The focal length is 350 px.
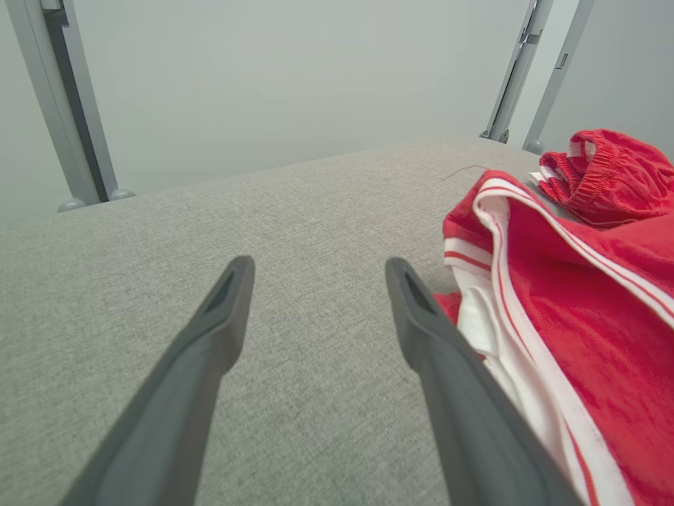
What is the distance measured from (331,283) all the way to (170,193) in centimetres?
19.7

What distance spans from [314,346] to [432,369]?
0.341 ft

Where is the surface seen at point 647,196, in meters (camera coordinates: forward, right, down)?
(0.265, 0.245, -0.044)

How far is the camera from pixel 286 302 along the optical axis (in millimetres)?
190

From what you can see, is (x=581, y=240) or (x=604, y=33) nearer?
(x=581, y=240)

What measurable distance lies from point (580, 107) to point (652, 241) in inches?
33.87

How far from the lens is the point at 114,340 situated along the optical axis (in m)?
0.16

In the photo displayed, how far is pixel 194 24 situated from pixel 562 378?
1.925 ft

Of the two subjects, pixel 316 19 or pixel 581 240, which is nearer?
pixel 581 240

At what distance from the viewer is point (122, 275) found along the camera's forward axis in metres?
0.20

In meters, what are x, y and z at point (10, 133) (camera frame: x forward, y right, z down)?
(0.416, -0.422, -0.153)

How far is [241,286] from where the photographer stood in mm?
89

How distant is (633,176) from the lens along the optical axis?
269 mm

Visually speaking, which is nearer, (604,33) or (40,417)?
(40,417)

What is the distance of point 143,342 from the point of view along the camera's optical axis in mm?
162

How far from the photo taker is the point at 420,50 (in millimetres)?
724

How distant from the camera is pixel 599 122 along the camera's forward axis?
791mm

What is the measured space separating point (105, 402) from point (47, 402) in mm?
24

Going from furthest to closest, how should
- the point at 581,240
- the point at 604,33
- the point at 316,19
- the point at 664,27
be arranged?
the point at 604,33 → the point at 664,27 → the point at 316,19 → the point at 581,240

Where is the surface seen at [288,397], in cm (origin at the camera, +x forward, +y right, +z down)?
(14.7, -2.1, 6.1)

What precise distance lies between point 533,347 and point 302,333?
0.339 feet

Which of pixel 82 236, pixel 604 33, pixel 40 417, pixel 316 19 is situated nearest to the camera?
pixel 40 417

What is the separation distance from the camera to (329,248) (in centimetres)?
23.3
